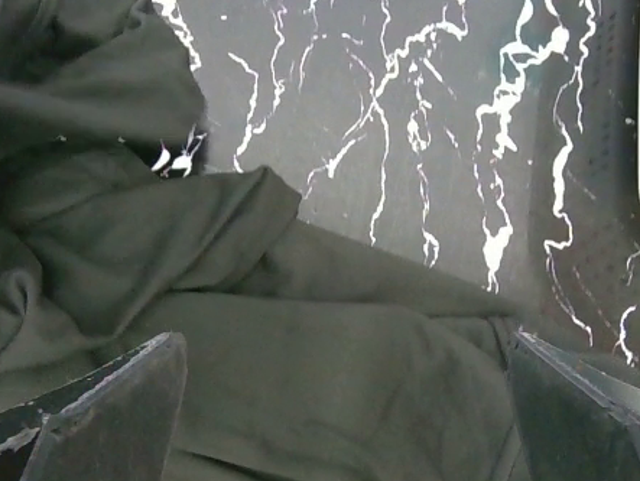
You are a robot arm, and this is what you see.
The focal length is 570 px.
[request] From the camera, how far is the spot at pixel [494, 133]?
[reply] 33.6 centimeters
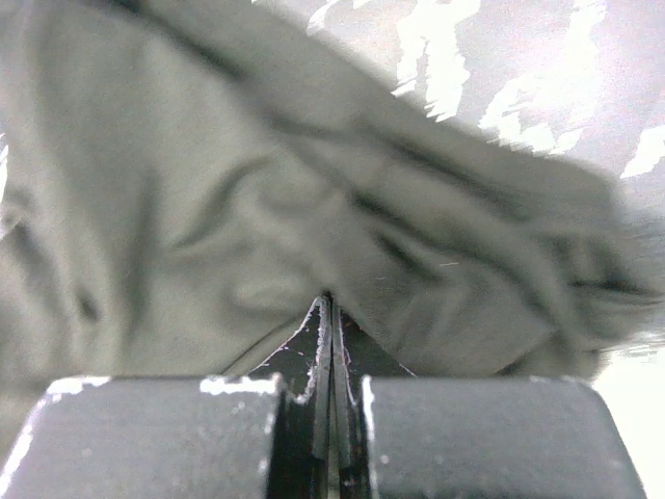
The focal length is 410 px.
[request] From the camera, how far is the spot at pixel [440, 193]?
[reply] 14.4 centimeters
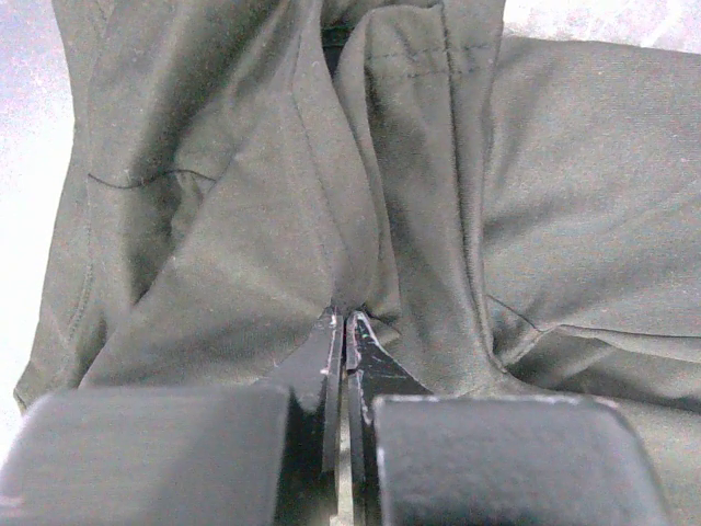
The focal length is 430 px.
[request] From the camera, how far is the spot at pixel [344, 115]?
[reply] 14.0 centimeters
